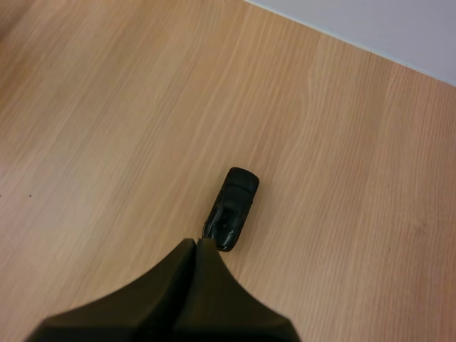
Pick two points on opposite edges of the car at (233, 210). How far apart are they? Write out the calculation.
Physical span ≈ 2.7 cm
Edges: (214, 203), (247, 216)
Span in pixels = √((247 − 214)² + (216 − 203)²) = 35 px
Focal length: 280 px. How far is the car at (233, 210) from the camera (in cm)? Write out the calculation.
Depth = focal length × physical span / span in pixels = 280 × 2.7 / 35 = 21.6 cm
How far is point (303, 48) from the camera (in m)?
0.28
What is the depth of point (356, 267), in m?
0.23
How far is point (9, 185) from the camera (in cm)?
21.3
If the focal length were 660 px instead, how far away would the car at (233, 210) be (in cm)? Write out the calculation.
Depth = focal length × physical span / span in pixels = 660 × 2.7 / 35 = 50.9 cm
